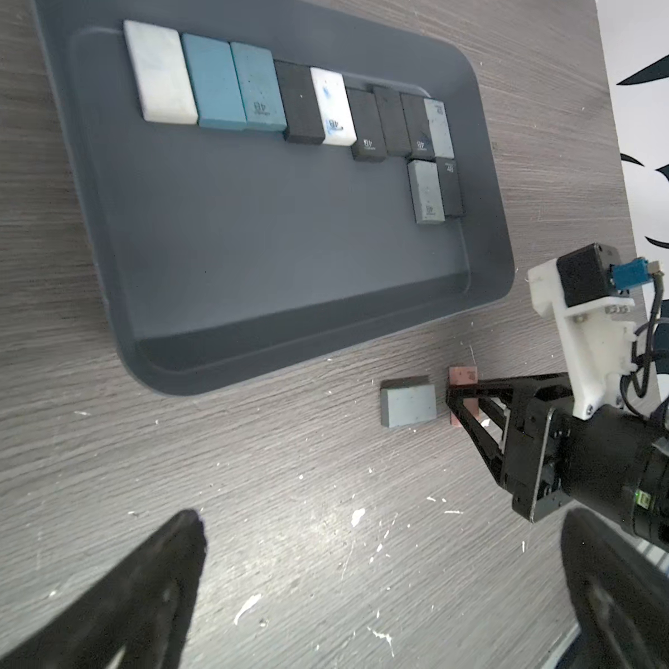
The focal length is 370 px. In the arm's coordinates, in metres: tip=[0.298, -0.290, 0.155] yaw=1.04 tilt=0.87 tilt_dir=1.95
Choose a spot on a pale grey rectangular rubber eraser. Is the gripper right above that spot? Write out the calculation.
Pale grey rectangular rubber eraser: at (408, 405)
Where the gripper would land: (229, 459)
Error right in the picture ~ 0.119 m
Error up in the picture ~ 0.026 m
Picture right, in the arm's axes = (cos(yaw), sin(yaw)) = (cos(1.04), sin(1.04)) = (0.506, 0.862)
Picture up, in the arm's axes = (-sin(yaw), cos(yaw)) = (-0.862, 0.506)
Move = error right * picture right + error up * picture up = 0.119 * (0.506, 0.862) + 0.026 * (-0.862, 0.506) = (0.038, 0.116) m
Target = tip + move = (0.298, -0.290) + (0.038, 0.116) = (0.336, -0.174) m
Distance to move = sqrt(0.038**2 + 0.116**2) = 0.122 m
Lined up (within 0.02 m)? 0.122 >= 0.02, so no
